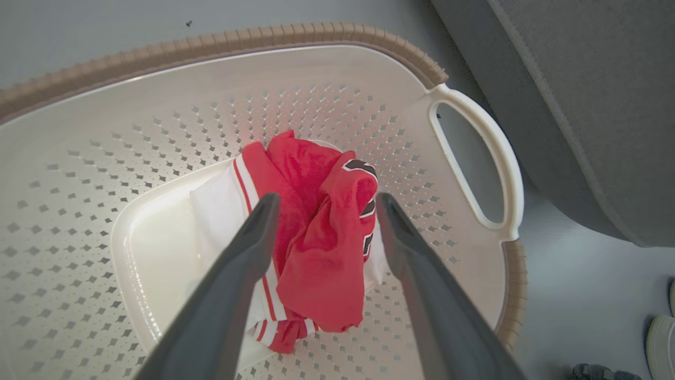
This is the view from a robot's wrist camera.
Need depth of pixel (242, 179) from the camera. Report lengths in meters. No need to be exact. Answer: 0.25
I want to know how far pixel (618, 194) is from the camera. Report lengths in meters. No need to be exact. Answer: 0.23
In this picture, how far from the camera is pixel (391, 142), in meters? No need to be exact. Answer: 0.23
Camera-wise, pixel (290, 161) or pixel (356, 175), which is closer? Answer: pixel (356, 175)
In this image, is pixel (151, 336) over 0.09 m away from the camera? Return a boolean. Answer: true
From this vantage point, how far off is pixel (309, 279), in meters? No need to be exact. Answer: 0.16
Estimate how far pixel (618, 194) lies from pixel (242, 179) in the physical scene. Report lengths in meters. No need to be exact. Answer: 0.36
